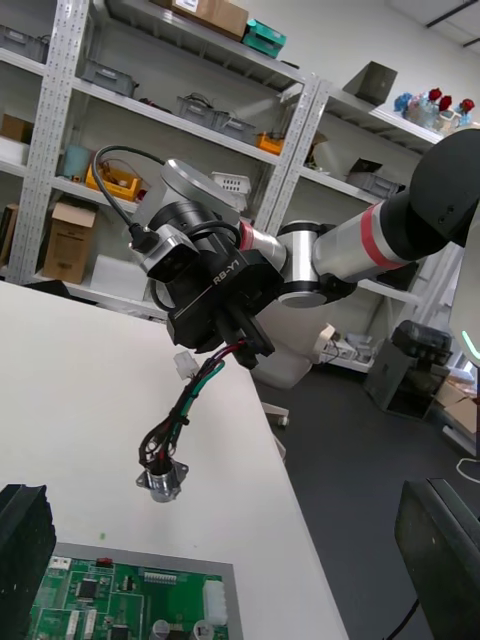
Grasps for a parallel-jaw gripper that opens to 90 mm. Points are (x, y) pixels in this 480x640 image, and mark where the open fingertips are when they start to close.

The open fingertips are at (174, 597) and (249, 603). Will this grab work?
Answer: Yes

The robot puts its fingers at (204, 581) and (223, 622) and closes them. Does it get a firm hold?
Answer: No

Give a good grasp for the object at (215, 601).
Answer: [[193, 599], [232, 602]]

